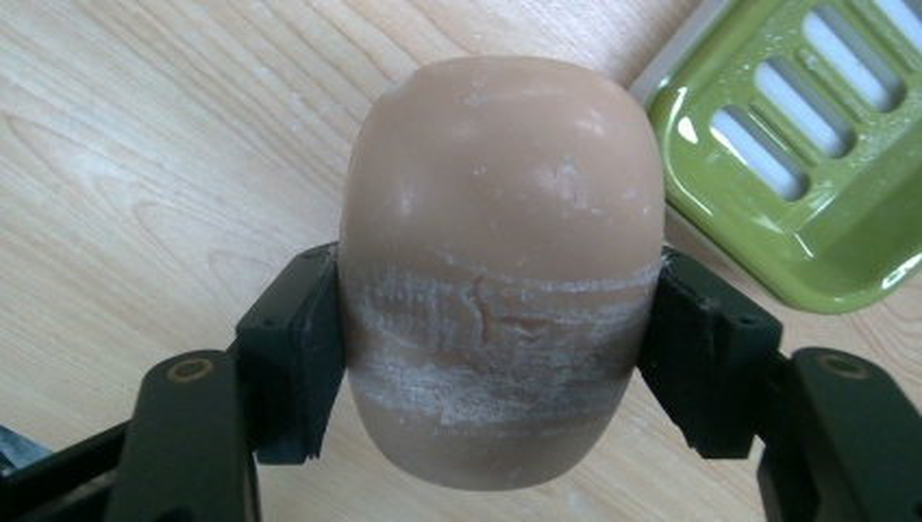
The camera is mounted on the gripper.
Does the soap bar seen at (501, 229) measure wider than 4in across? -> no
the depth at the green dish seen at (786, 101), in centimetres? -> 14.4cm
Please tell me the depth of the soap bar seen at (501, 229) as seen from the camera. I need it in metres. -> 0.069m
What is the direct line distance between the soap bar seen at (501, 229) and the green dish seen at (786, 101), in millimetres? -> 129mm
